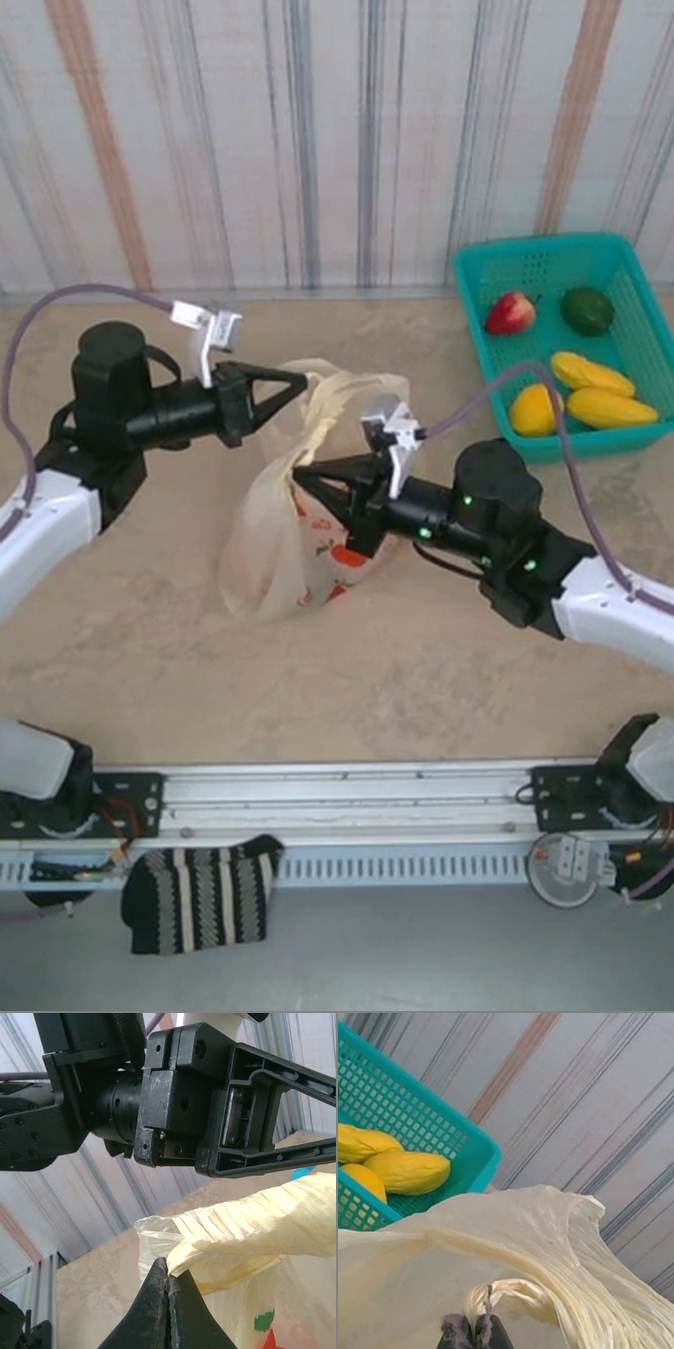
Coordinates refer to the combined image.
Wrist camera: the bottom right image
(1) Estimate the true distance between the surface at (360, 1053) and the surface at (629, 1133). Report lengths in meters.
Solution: approx 0.414m
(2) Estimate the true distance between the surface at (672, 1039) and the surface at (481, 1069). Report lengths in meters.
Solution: approx 0.291m
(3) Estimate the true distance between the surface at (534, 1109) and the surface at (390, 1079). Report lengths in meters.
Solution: approx 0.252m
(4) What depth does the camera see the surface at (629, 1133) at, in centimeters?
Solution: About 72.0cm from the camera.
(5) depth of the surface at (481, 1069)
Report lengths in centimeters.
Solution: About 76.2cm.
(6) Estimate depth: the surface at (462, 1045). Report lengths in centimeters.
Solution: About 75.9cm.
